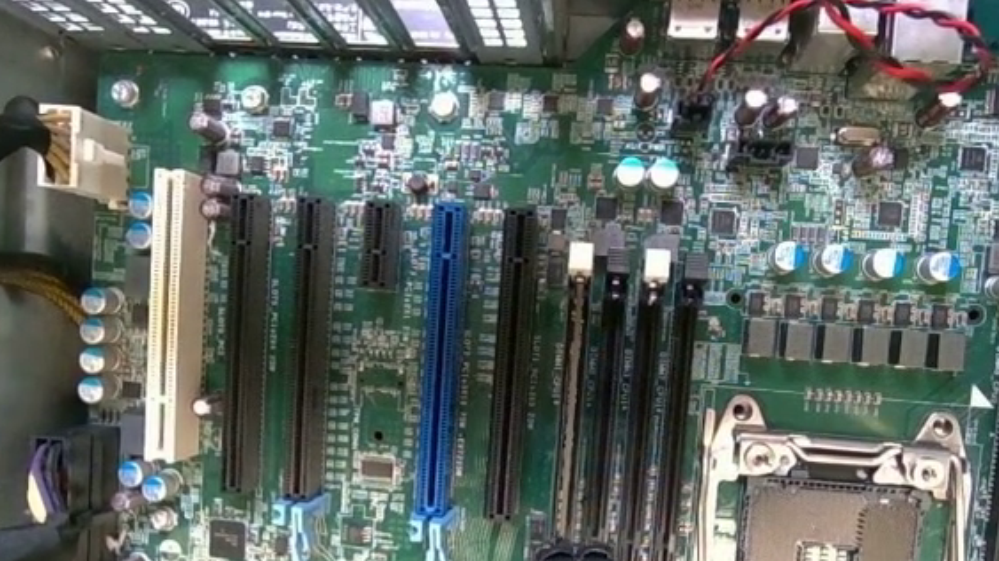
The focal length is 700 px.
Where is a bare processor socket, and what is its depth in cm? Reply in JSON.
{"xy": [834, 547], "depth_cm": 20.1}
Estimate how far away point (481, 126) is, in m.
0.205
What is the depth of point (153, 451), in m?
0.205
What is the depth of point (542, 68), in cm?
20.3
